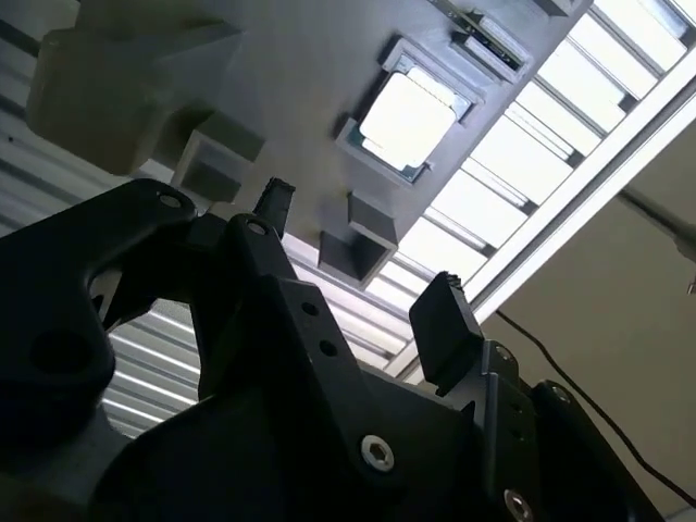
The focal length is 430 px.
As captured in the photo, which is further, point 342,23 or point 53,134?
point 342,23

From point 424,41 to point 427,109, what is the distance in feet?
0.114

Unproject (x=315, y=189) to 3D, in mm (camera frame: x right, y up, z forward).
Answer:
(-20, 44, 270)

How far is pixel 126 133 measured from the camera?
113 mm

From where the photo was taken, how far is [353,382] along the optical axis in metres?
0.072

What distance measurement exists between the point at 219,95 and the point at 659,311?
61.29 inches

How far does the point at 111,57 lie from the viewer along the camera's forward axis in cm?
10.7

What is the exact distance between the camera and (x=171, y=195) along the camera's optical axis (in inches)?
4.06

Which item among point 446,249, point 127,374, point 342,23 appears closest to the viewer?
point 342,23

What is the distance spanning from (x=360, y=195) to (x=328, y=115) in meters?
0.052

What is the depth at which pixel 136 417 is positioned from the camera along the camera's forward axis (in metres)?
0.392

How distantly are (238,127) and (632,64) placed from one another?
0.226m

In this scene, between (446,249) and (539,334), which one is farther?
(539,334)

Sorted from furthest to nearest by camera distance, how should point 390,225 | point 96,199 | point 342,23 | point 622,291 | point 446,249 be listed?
point 622,291, point 446,249, point 390,225, point 342,23, point 96,199

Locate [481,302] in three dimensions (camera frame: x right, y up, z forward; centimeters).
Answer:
(10.2, -3.2, 32.7)

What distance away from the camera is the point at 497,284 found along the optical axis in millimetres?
319

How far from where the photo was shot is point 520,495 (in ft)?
0.225

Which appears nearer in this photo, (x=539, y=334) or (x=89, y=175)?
(x=89, y=175)

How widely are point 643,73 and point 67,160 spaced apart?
344mm

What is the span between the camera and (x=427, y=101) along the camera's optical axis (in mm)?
228

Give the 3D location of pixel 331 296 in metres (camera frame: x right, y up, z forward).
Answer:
(-0.012, -0.027, 0.320)

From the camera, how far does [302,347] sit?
7.4 cm

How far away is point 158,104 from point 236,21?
0.444 feet
